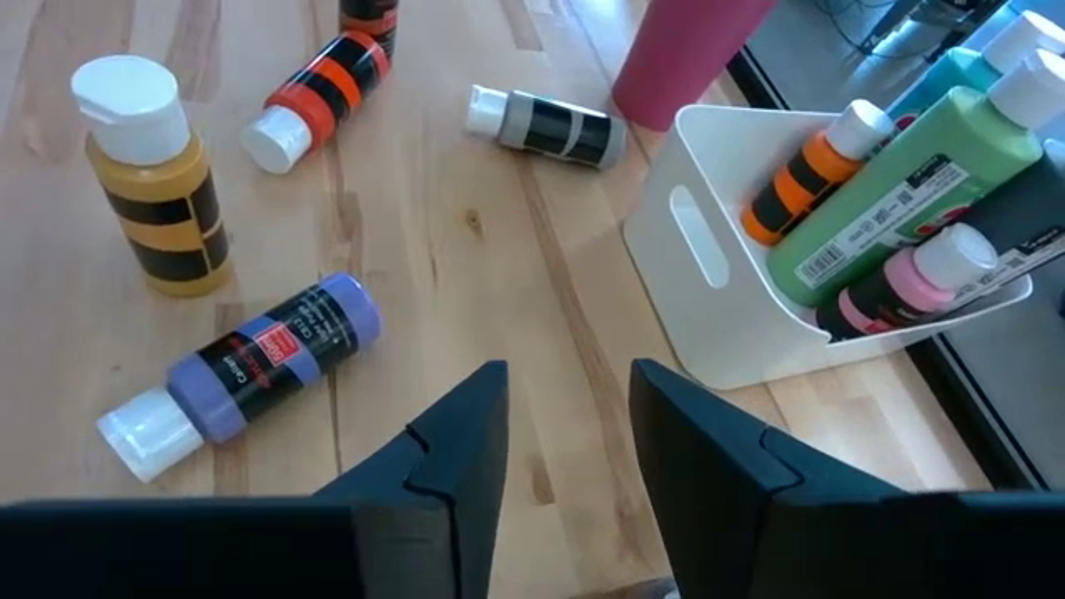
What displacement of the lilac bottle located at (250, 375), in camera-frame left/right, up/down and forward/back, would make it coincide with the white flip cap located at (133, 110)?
17 millimeters to the left, 83 millimeters up, 35 millimeters back
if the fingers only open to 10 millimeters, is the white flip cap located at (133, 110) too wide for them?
yep
